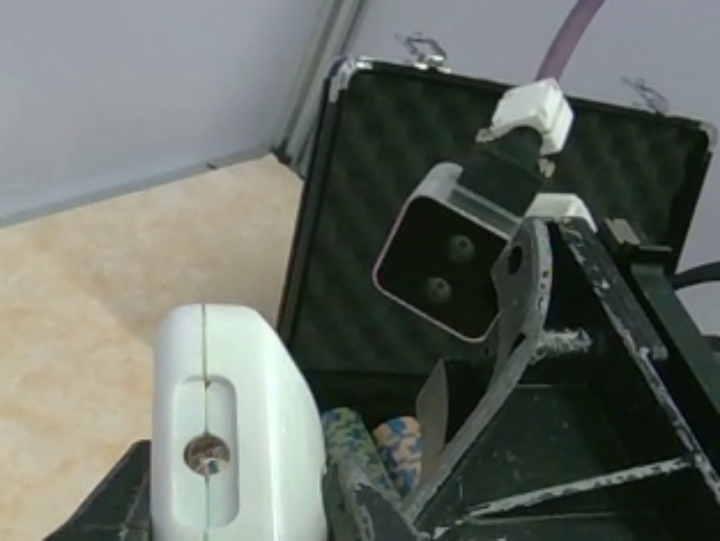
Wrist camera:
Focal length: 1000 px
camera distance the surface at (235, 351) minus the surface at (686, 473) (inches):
-4
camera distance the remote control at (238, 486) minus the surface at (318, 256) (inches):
-20
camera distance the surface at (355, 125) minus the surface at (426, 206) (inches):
12
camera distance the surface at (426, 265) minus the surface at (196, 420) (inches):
8
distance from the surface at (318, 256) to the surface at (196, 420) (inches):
20
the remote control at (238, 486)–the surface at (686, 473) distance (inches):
5
